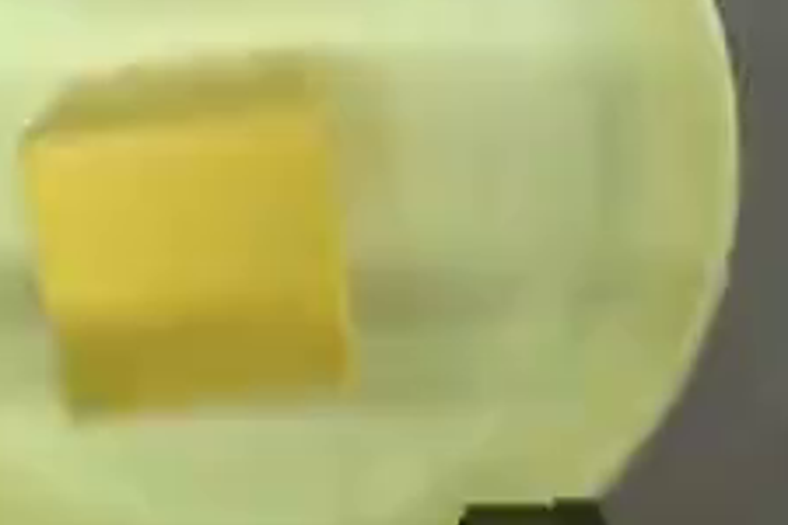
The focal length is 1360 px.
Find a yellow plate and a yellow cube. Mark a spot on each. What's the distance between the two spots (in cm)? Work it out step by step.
Yellow plate: at (530, 57), depth ≈ 25.7 cm
Yellow cube: at (187, 236), depth ≈ 22.1 cm
Difference across the image ≈ 7.0 cm
Depth difference = 25.7 - 22.1 = 3.6 cm
Distance = sqrt(difference across the image^2 + depth difference^2) = sqrt(7.0^2 + 3.6^2) = 7.9 cm
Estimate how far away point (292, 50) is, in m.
0.258
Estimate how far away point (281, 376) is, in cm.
22.8
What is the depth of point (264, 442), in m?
0.273
